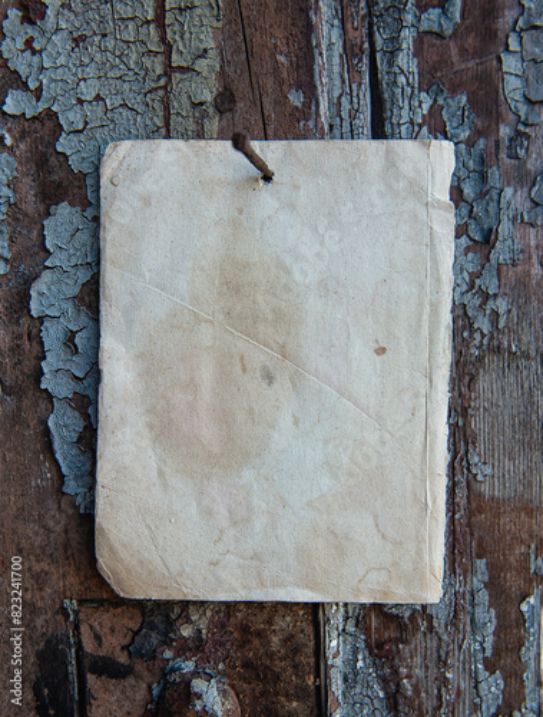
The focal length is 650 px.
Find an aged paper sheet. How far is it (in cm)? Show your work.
Location: (272, 369)
Edge pixels: (268, 597), (281, 145)
Apparent size = √((281 - 268)² + (597 - 145)²) = 452 px
True size ≈ 19.1 cm
Depth = focal length × true size / apparent size = 650 × 19.1 / 452 = 27.5 cm
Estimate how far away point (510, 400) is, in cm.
29.2
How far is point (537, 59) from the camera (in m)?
0.28
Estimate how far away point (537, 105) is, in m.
0.29
